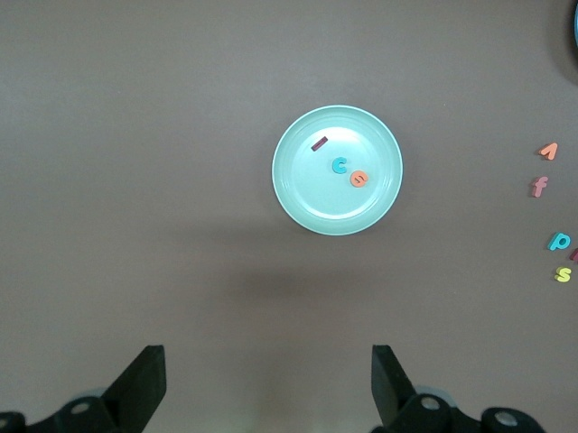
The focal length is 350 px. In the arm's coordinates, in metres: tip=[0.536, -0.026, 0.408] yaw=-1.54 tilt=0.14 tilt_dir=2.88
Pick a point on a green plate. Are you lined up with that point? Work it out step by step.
Green plate: pixel (308, 194)
Spot straight below the gripper: (295, 203)
Gap right in the picture ≈ 0.020 m
Gap up in the picture ≈ 0.014 m
Picture right, in the arm's axes = (cos(yaw), sin(yaw)) = (cos(-1.54), sin(-1.54)) = (0.031, -1.000)
Picture up, in the arm's axes = (-sin(yaw), cos(yaw)) = (1.000, 0.031)
Move = gap right × picture right + gap up × picture up = 0.020 × (0.031, -1.000) + 0.014 × (1.000, 0.031) = (0.015, -0.020) m
New position = tip + move = (0.536, -0.026) + (0.015, -0.020) = (0.551, -0.046) m
Distance to move = √(0.015² + (-0.020)²) = 0.025 m
Lined up (within 0.02 m)? 0.025 ≥ 0.02, so no
